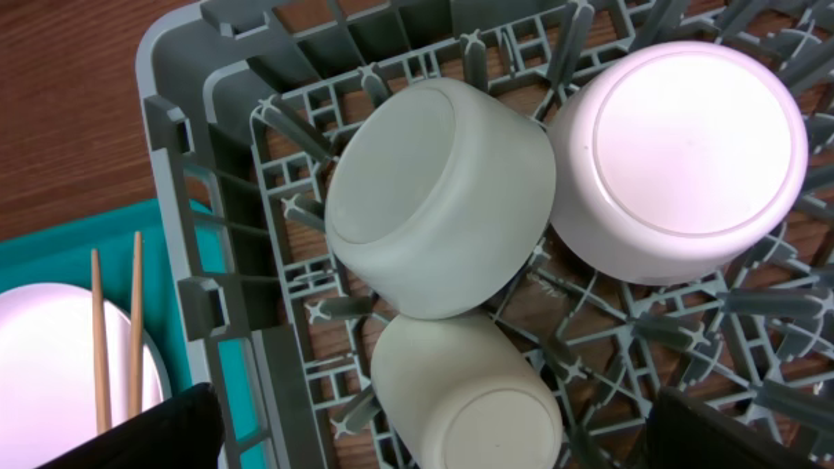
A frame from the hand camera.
Prompt: How much do the fingers need to go left or right to get in line with the dish rack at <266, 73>?
Response: Left: 10.6 centimeters

Prompt: Check: the white cup at <677, 135> lies to the left of the end effector?
Response: No

Prompt: What left-right shift would put the TCP in line with the wooden chopstick at <101, 353>?
Response: Left: 21.5 centimeters

Prompt: For the gripper to line up with the dish rack, what vertical move in the end effector's frame is needed?
Response: Up: 5.4 centimeters

Prompt: In the direction the gripper is pointing, how far off is the wooden chopstick at <101, 353>?
Response: 15.8 centimeters

Prompt: fingertips to the white cup at <677, 135>, forward component along the tool axis only?
Response: 11.9 centimeters

Prompt: I need the approach-axis distance from the fingertips to the dish rack.
Response: 22.6 centimeters

